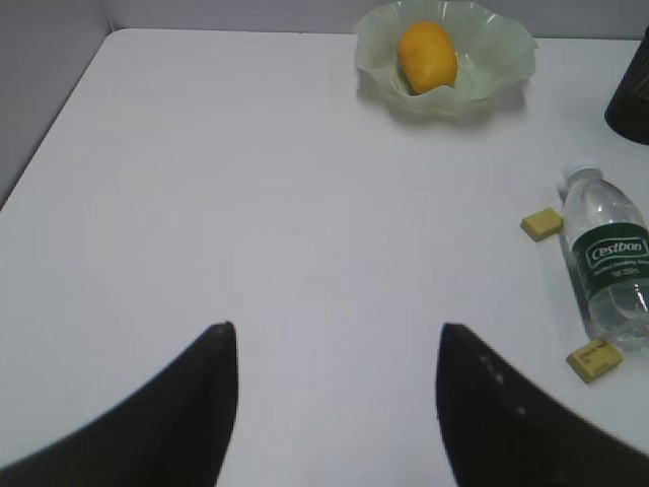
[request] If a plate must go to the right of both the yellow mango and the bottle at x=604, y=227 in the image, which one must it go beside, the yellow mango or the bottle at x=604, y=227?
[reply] the bottle
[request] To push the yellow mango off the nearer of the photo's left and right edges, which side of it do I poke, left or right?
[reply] left
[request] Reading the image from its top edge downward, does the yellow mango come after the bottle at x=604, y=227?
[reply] no
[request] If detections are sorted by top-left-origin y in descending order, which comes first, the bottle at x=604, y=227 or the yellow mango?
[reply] the bottle
